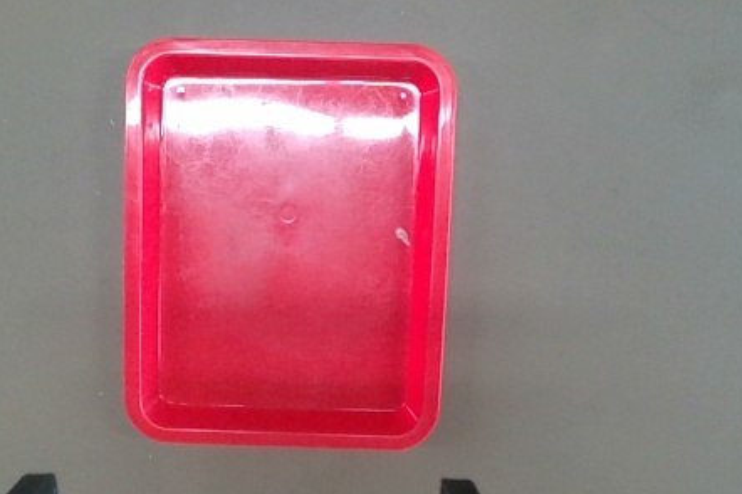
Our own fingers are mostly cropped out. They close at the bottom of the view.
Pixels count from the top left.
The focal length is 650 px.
Q: Which one, up or down in the camera frame, makes the tool point straight at the plain red tray located at (x=291, y=162)?
A: up
Q: Would the hand remain short of the plain red tray located at (x=291, y=162) following a 80 centimeters forward move along its axis?
A: Nope
Q: Where does the plain red tray located at (x=291, y=162) sit laterally compared with the fingertips (centimeters)? Use signs: + is right.
A: 0.9
